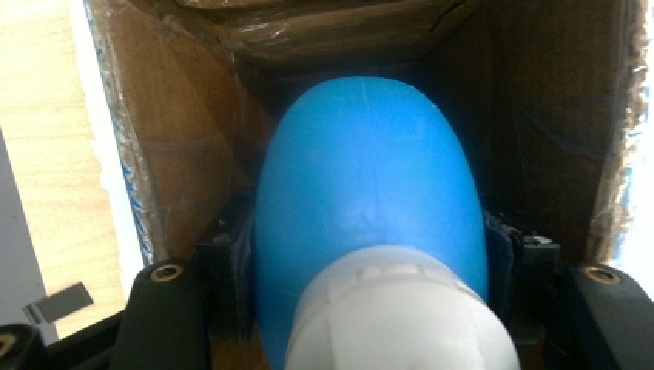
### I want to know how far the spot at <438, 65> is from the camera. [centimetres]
16.8 cm

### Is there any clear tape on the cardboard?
Yes, there is.

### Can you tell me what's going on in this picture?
A black gripper is holding a smooth blue bottle with a white cap over or inside an open cardboard box.

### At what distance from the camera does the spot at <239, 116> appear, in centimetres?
13.4 cm

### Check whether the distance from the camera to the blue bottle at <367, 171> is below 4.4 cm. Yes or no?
No

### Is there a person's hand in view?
No, none is visible.

